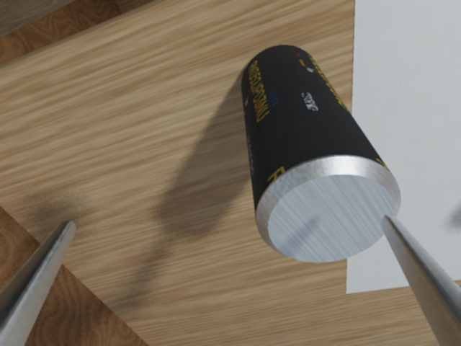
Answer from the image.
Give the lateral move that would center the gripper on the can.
Around 2.7 centimetres right.
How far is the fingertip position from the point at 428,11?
I estimate 19.9 centimetres.
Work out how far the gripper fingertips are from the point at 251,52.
Estimated at 15.5 centimetres.
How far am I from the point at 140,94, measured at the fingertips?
Around 16.8 centimetres to the point at 140,94.
